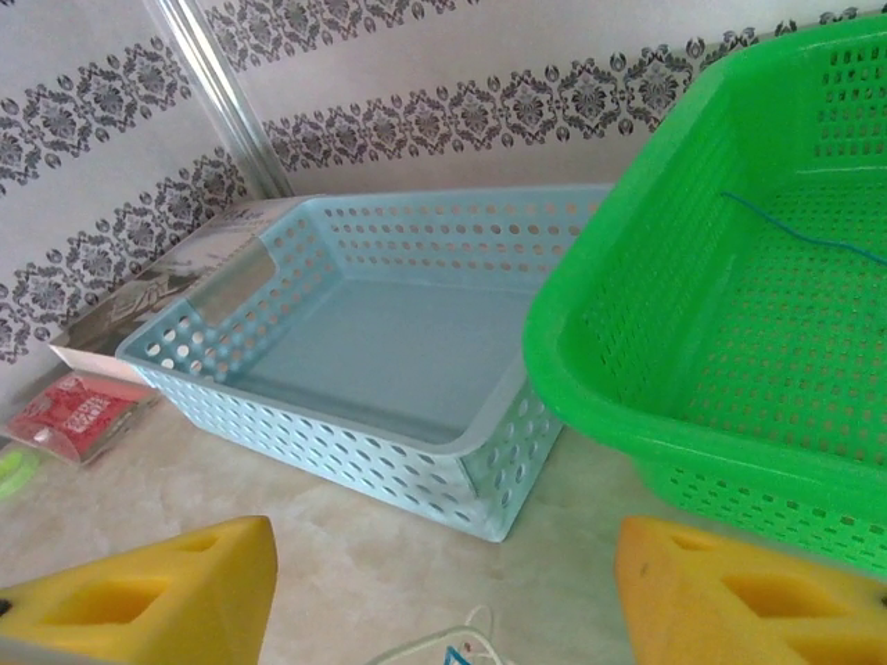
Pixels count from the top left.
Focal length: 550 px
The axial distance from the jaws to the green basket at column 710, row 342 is 20.4 cm.
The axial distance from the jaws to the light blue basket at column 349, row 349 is 30.8 cm.
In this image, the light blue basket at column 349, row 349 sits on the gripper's left.
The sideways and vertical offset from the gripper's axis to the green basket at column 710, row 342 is 15.0 cm right and 6.2 cm down.
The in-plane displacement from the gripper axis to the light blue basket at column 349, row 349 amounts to 7.2 cm left and 11.9 cm down.
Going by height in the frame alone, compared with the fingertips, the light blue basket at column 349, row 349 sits higher.
